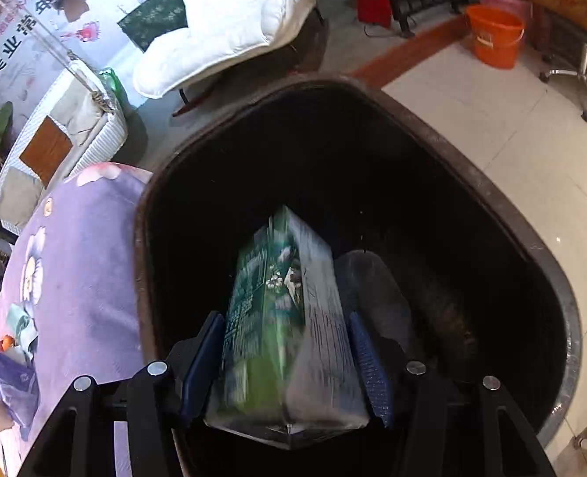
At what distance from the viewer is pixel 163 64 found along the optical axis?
2.836 ft

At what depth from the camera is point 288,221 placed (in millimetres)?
127

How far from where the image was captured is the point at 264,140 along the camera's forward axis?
22.9 cm

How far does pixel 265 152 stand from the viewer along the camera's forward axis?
239 millimetres

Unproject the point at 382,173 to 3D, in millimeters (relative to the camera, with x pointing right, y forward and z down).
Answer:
(72, 206, -53)

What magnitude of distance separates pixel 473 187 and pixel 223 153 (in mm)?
196

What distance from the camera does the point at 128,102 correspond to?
183.6 centimetres

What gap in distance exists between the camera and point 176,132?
1.210 metres

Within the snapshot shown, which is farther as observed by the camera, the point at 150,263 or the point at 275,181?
the point at 275,181

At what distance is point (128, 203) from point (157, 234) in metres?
0.070

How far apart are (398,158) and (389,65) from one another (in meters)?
1.086

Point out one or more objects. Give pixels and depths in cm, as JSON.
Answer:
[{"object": "trash bin", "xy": [501, 212], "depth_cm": 9.7}, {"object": "milk carton", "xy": [282, 326], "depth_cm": 8.9}]

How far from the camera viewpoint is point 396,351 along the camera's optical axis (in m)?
0.085

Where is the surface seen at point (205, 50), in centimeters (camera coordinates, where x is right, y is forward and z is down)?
(-31.5, 77.8, -69.5)

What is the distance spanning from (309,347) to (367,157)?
0.567ft

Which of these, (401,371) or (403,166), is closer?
(401,371)

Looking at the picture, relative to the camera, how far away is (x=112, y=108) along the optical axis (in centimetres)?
94.6

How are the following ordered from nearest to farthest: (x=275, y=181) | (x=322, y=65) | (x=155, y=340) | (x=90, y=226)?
(x=155, y=340) → (x=90, y=226) → (x=275, y=181) → (x=322, y=65)
